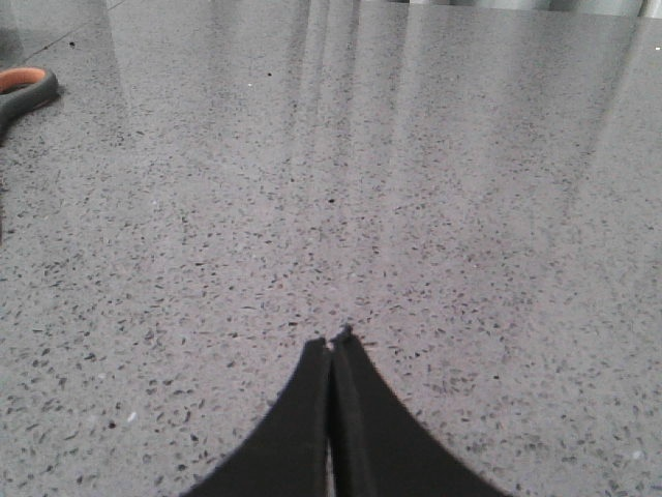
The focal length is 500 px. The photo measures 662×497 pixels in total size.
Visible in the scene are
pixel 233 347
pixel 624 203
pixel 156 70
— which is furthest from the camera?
pixel 156 70

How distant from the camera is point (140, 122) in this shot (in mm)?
306

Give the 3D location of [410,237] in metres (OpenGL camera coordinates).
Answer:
(0.033, 0.000, -0.224)

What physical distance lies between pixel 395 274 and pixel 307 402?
4.83 inches

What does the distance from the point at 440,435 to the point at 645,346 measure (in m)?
0.086

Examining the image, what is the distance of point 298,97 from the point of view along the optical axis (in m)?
0.347

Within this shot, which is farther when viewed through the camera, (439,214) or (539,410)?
(439,214)

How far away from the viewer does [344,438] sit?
8.2 centimetres

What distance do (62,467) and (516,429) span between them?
127 millimetres

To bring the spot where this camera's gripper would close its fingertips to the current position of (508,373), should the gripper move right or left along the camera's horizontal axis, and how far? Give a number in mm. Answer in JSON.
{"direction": "right", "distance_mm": 56}

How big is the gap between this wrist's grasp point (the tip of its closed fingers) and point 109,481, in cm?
6.9

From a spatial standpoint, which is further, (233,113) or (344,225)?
(233,113)

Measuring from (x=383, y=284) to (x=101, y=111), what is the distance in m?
0.223

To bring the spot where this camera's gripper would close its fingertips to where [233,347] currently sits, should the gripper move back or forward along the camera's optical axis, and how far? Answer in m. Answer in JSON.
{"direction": "forward", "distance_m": 0.053}

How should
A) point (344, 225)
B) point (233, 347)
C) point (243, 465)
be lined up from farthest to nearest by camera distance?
point (344, 225), point (233, 347), point (243, 465)

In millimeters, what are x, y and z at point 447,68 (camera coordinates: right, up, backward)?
(90, 135, -408)

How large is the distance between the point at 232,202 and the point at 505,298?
0.129 m

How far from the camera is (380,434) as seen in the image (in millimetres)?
75

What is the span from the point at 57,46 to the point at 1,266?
0.285m

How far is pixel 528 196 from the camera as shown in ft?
0.839

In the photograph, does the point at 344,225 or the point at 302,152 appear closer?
the point at 344,225

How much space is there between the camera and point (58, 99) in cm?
32.7

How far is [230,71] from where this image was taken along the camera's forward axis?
0.382m

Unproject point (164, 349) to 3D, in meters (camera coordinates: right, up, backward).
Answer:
(-0.056, -0.037, -0.169)

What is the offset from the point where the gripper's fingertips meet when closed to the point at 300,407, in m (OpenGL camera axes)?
(-0.006, 0.004, 0.034)

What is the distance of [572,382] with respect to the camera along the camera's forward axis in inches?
6.47

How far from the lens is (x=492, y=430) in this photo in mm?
149
